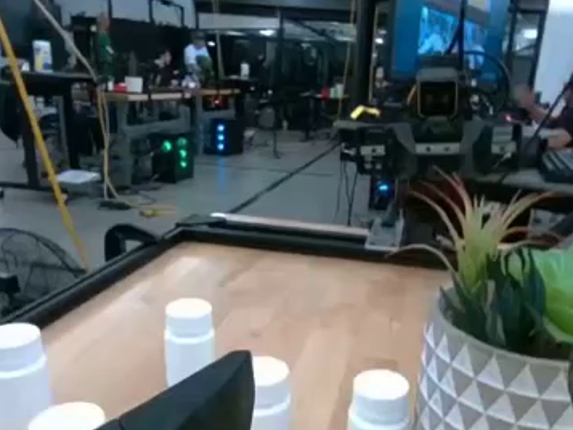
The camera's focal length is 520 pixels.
Ignoring left-right and up-down, how far ahead of the fingers along the approach axis is the plant at (536,300)? -> 14.9 centimetres.
Would moving the gripper 50 centimetres in its pointing direction leave it still before the bottle at (190,310)? (Y/N) -> N.
In the photo, does the plant at (536,300) appear to the left of the hand? (Y/N) -> N.
